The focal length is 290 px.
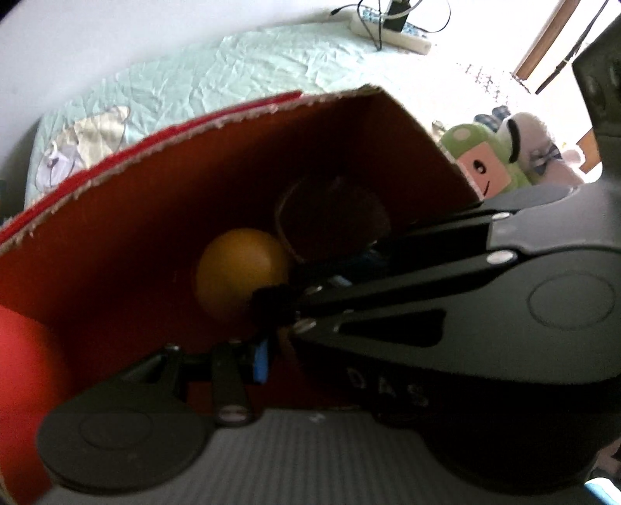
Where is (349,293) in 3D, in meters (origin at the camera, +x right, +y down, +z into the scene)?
(0.009, 0.011, 0.087)

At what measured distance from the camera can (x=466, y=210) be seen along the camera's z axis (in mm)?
120

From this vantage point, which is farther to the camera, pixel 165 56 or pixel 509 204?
pixel 165 56

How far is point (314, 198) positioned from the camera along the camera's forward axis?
22.0cm

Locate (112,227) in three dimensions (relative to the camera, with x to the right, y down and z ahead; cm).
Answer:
(-11.7, -1.7, 13.2)

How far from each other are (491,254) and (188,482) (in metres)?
0.091

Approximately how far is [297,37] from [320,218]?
40.2cm

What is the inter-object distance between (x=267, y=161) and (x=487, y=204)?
0.417 feet

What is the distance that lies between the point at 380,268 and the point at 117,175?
13.0 centimetres

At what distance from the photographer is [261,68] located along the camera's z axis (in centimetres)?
34.9

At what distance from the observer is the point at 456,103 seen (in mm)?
398

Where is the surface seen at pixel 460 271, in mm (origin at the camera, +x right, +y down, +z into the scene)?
(36, 3, 68)

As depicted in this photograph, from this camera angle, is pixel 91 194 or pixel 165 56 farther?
pixel 165 56

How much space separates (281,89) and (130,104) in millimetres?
211

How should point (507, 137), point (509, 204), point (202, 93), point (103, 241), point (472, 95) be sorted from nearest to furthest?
1. point (509, 204)
2. point (103, 241)
3. point (507, 137)
4. point (202, 93)
5. point (472, 95)

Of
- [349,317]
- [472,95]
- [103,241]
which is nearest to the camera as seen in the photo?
[349,317]

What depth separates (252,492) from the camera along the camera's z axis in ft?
0.116

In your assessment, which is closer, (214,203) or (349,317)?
(349,317)

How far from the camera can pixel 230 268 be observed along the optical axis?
147 millimetres

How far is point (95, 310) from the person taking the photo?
18.8cm

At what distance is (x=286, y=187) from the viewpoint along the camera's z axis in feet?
0.670

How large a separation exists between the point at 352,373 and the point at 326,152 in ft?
0.542

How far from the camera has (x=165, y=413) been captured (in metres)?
0.054
